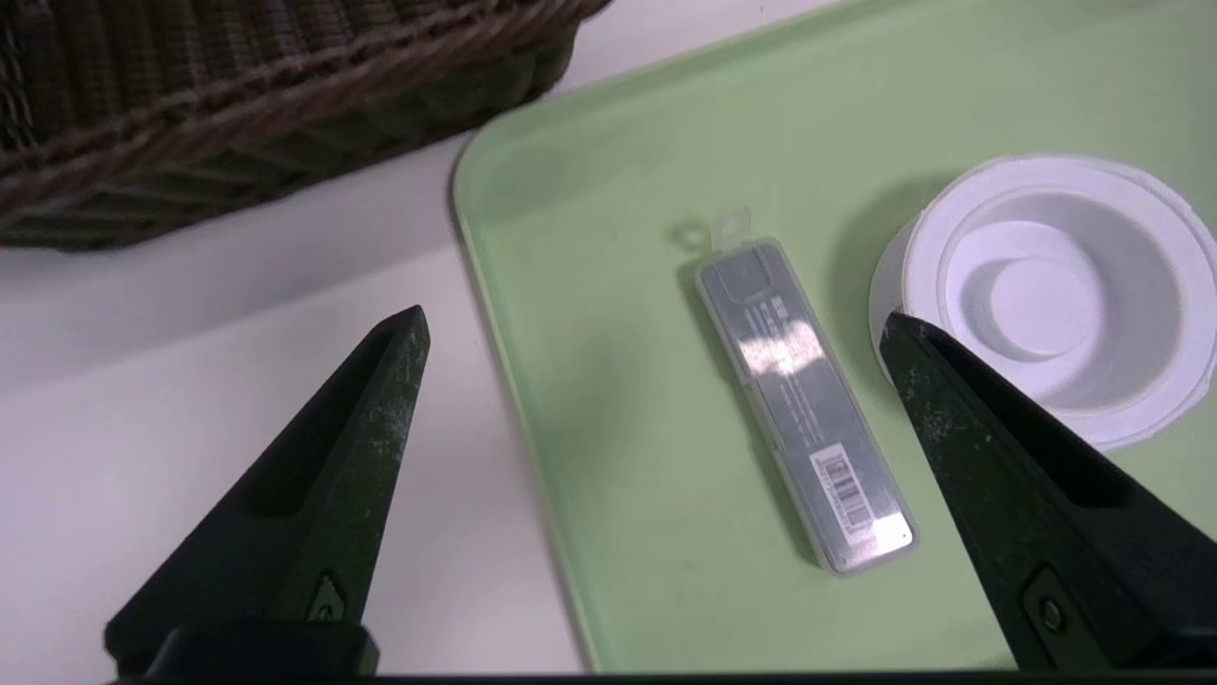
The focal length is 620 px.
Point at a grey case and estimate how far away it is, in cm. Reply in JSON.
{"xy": [803, 399], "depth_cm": 22.4}
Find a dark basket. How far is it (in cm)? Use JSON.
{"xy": [189, 106], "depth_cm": 16.9}
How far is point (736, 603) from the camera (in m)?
0.227
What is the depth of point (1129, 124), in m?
0.251
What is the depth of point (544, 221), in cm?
26.0
